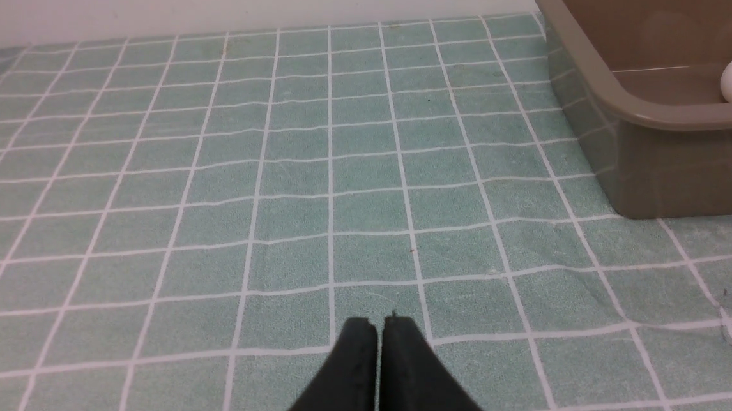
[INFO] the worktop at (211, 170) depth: 0.385 meters.
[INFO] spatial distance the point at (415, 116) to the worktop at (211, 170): 0.152 meters.
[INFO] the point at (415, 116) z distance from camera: 0.428 meters.
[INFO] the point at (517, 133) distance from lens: 0.405 meters.
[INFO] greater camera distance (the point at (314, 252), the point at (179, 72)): The point at (179, 72).
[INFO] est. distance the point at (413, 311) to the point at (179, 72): 0.318 meters.
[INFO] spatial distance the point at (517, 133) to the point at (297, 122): 0.158 meters.
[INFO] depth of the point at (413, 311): 0.289 meters.
